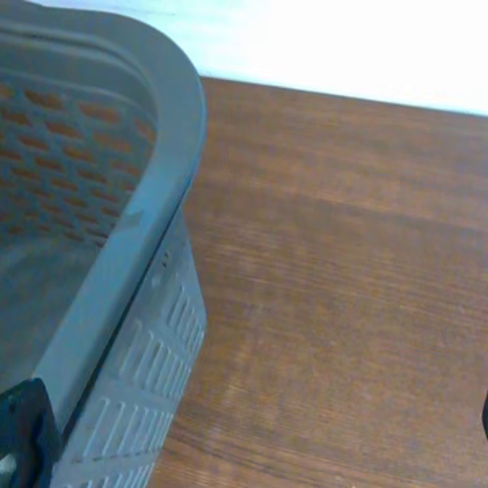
- What vertical correction in the tool frame aligns the tool tip with the grey basket at (21, 110)? Answer in a sentence.
- For the arm to point straight at the grey basket at (21, 110), its up/down shift in the gripper's own frame is 2.9 cm up.
- Horizontal alignment with the grey basket at (21, 110) requires moving which way, left or right? Answer in a sentence.
- Relative to my fingers, the grey basket at (21, 110) is on my left.
